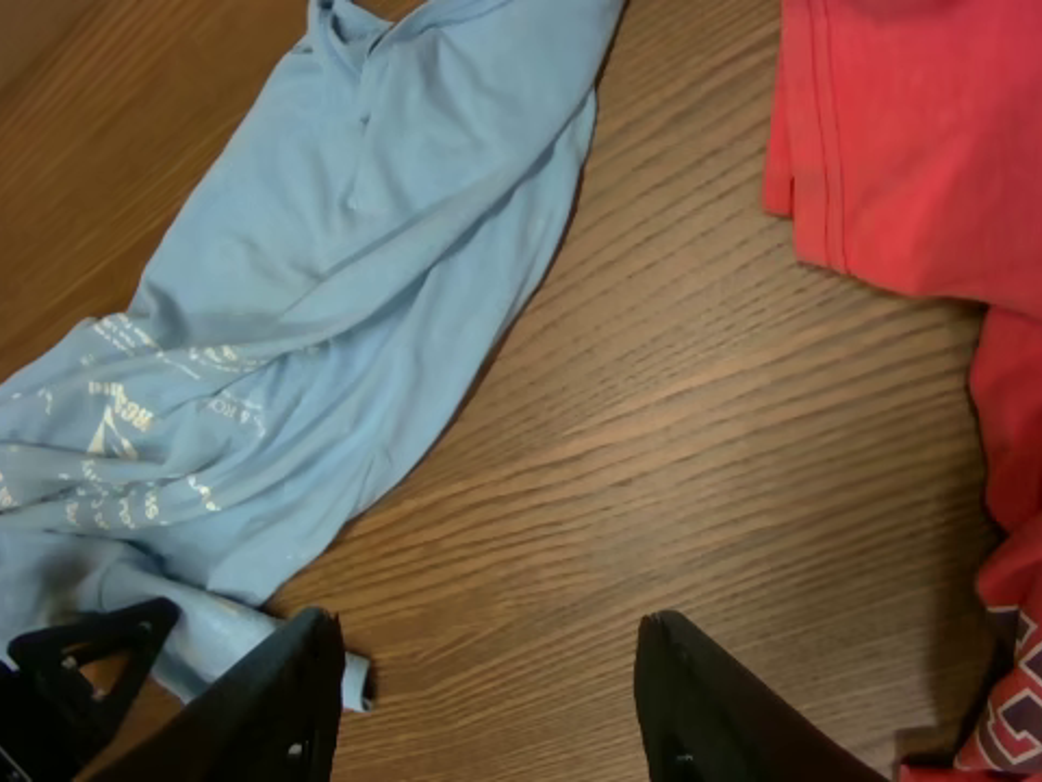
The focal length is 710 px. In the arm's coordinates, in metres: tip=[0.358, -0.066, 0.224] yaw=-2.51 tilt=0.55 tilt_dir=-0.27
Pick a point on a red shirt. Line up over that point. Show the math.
Red shirt: pixel (1014, 131)
Going straight down, the gripper lands at: (678, 464)
Error right in the image ≈ 0.116 m
Error up in the image ≈ 0.123 m
Image right, in the arm's axes = (cos(yaw), sin(yaw)) = (cos(-2.51), sin(-2.51)) = (-0.807, -0.590)
Image up, in the arm's axes = (-sin(yaw), cos(yaw)) = (0.590, -0.807)
Move = error right · image right + error up · image up = 0.116 · (-0.807, -0.590) + 0.123 · (0.590, -0.807) = (-0.021, -0.168) m
Target = tip + move = (0.358, -0.066) + (-0.021, -0.168) = (0.337, -0.234) m
Distance to move = √((-0.021)² + (-0.168)²) = 0.169 m
Lined up before the move (within 0.02 m)? 0.169 ≥ 0.02, so no
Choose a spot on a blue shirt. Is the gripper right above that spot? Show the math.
Blue shirt: pixel (278, 326)
Going straight down, the gripper lands at: (678, 464)
Error right in the image ≈ -0.203 m
Error up in the image ≈ 0.065 m
Image right, in the arm's axes = (cos(yaw), sin(yaw)) = (cos(-2.51), sin(-2.51)) = (-0.807, -0.590)
Image up, in the arm's axes = (-sin(yaw), cos(yaw)) = (0.590, -0.807)
Move = error right · image right + error up · image up = -0.203 · (-0.807, -0.590) + 0.065 · (0.590, -0.807) = (0.202, 0.067) m
Target = tip + move = (0.358, -0.066) + (0.202, 0.067) = (0.560, 0.001) m
Distance to move = √(0.202² + 0.067²) = 0.213 m
Lined up (within 0.02 m)? 0.213 ≥ 0.02, so no
